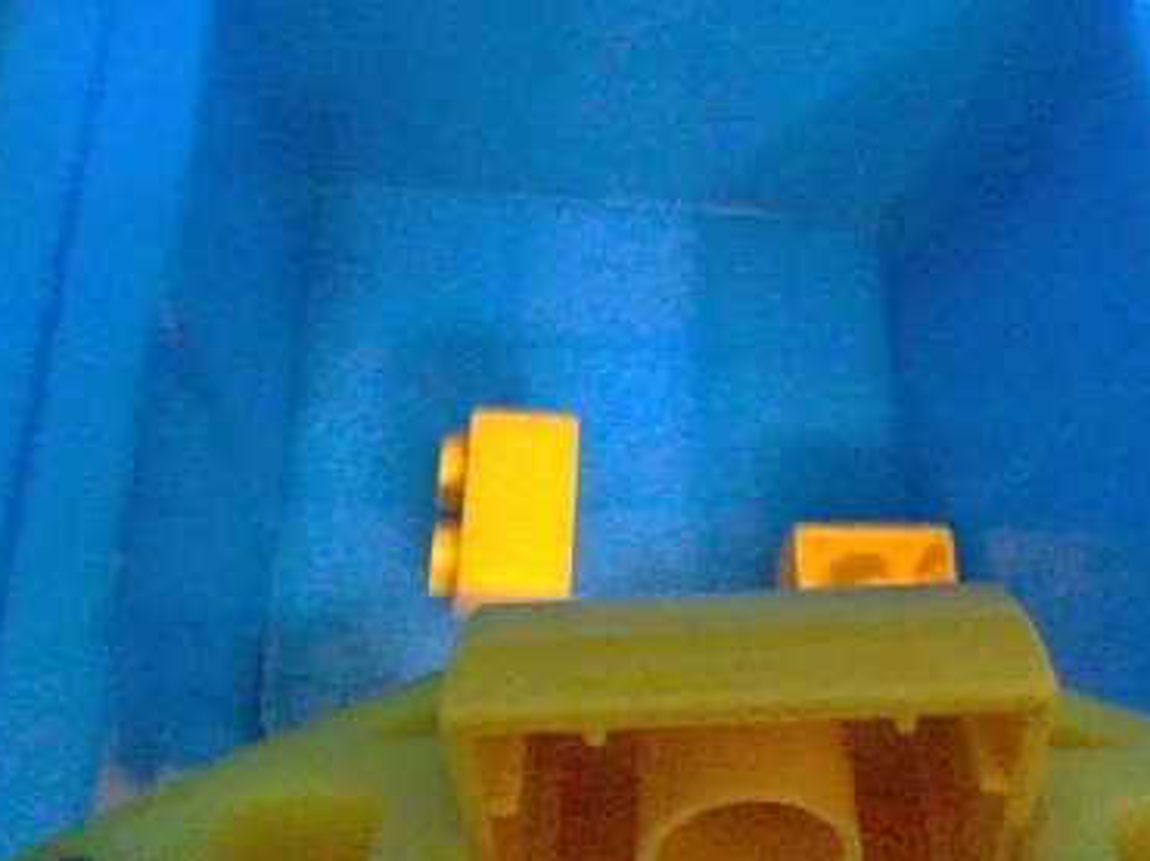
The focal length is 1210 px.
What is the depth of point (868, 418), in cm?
26.4
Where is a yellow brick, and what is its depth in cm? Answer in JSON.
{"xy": [747, 797], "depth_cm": 6.7}
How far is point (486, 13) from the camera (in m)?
0.205
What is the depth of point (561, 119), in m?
0.234
